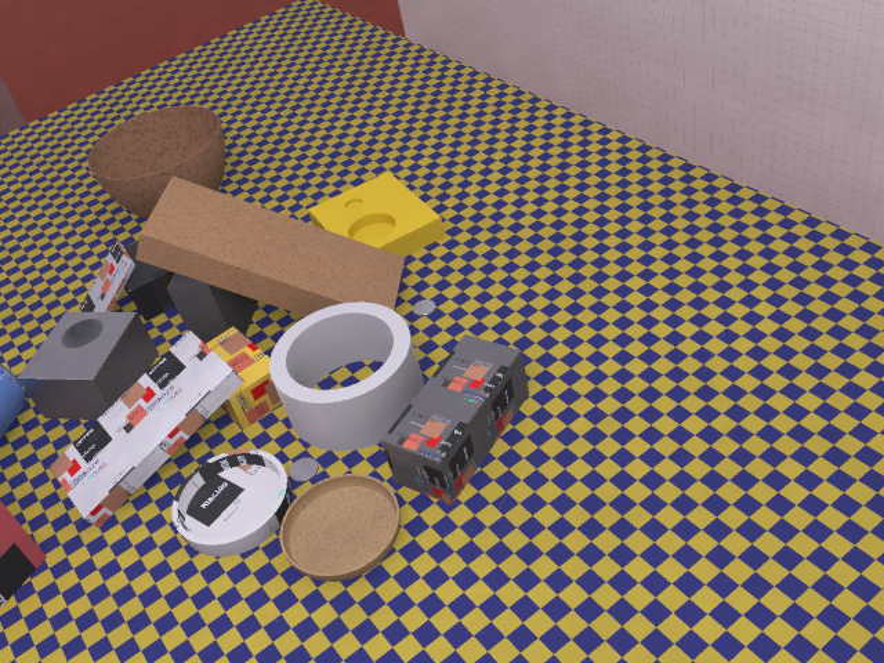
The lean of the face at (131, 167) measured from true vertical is 22 degrees.
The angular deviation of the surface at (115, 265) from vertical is 50 degrees.
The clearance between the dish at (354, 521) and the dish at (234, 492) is 0.5 cm.
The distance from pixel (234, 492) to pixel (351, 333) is 14.1 cm.
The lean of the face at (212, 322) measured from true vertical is 0 degrees.
